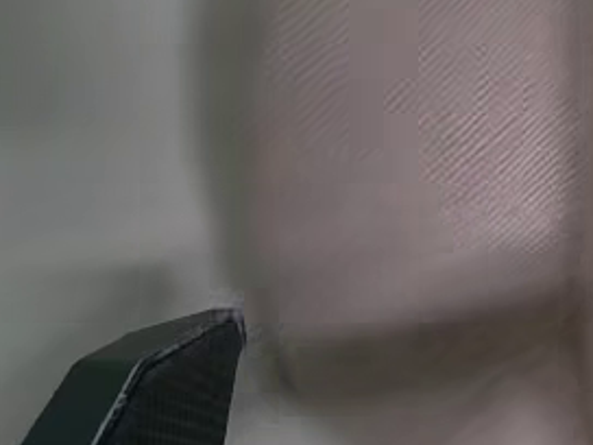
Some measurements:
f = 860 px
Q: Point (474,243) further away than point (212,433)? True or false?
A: True
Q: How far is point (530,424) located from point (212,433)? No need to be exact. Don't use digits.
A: Six centimetres
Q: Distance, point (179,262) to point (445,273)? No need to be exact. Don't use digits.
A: Four centimetres
